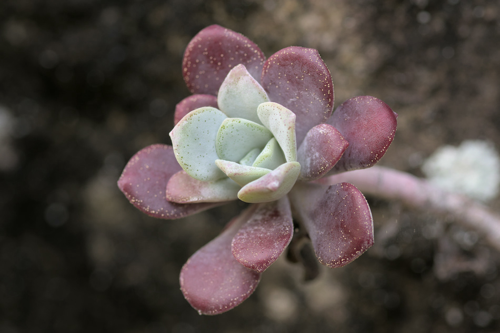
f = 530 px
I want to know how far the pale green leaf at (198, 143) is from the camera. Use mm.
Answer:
It's about 112 millimeters away.
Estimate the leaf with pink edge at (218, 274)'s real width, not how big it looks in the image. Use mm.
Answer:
Roughly 16 millimeters.
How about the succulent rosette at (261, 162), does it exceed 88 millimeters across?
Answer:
no
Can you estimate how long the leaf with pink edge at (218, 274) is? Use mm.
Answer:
Maybe 26 millimeters.
